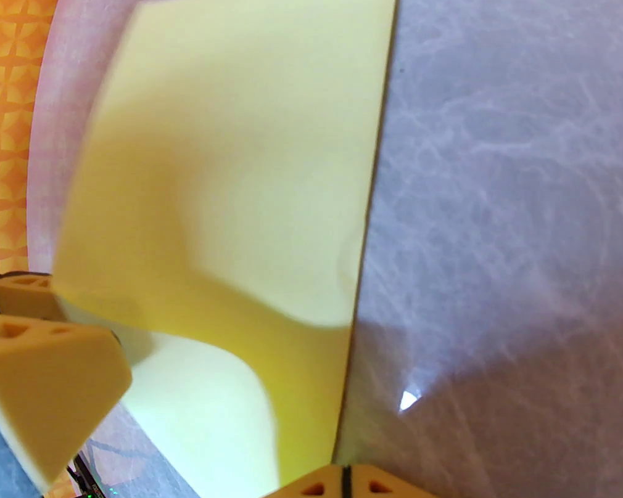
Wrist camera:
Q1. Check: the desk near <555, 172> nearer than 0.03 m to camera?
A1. nope

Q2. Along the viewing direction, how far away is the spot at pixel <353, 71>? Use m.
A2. ~0.081 m

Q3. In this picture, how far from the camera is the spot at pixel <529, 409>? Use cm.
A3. ~6.0 cm

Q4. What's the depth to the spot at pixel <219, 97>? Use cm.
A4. ~10.5 cm

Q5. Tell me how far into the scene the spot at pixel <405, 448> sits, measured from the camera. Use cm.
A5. ~7.9 cm

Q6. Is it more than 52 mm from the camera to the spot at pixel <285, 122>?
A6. yep

